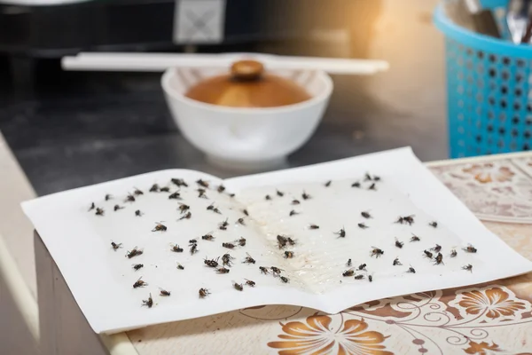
Q1. Which would need a longer box to fit in, the lid knob or the white chopstick @ 218,63?
A1. The white chopstick.

Q2. distance from the lid knob @ 246,70 to the white chopstick @ 218,63? A rough figure will do. Write numbers in words.
A2. Thirty-two millimetres.

Q3. Please estimate the real-world length of the orange ceramic lid, taking its longest visible dimension. A rough figure will do. Write numbers in words.
A3. Eighty-six millimetres.

Q4. Would you mind estimating how wide the white bowl is? A rough figure will do. Write numbers in words.
A4. One hundred five millimetres.

